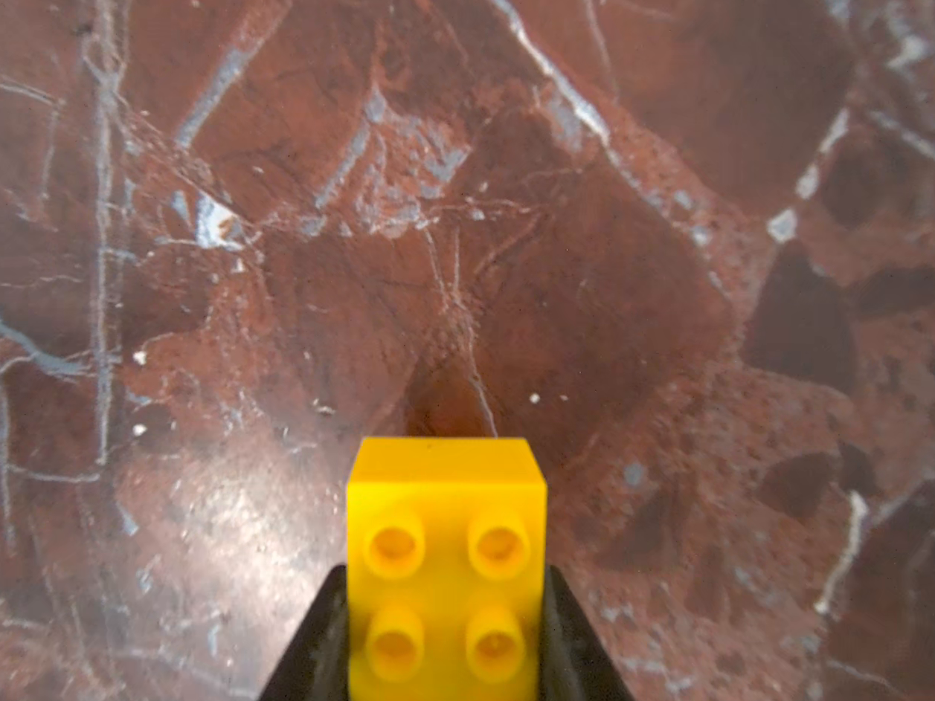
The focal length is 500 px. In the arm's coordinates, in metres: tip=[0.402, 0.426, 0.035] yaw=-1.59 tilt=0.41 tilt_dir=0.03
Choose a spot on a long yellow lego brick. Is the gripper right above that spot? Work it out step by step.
Long yellow lego brick: pixel (446, 546)
Going straight down, the gripper lands at: (443, 587)
Offset right in the image ≈ 0.001 m
Offset up in the image ≈ 0.015 m
Image right, in the arm's axes = (cos(yaw), sin(yaw)) = (cos(-1.59), sin(-1.59)) = (-0.019, -1.000)
Image up, in the arm's axes = (-sin(yaw), cos(yaw)) = (1.000, -0.019)
Move = offset right * image right + offset up * image up = 0.001 * (-0.019, -1.000) + 0.015 * (1.000, -0.019) = (0.015, -0.001) m
Target = tip + move = (0.402, 0.426) + (0.015, -0.001) = (0.417, 0.425) m
Distance to move = sqrt(0.015^2 + (-0.001)^2) = 0.015 m
Lined up (within 0.02 m)? 0.015 < 0.02, so yes
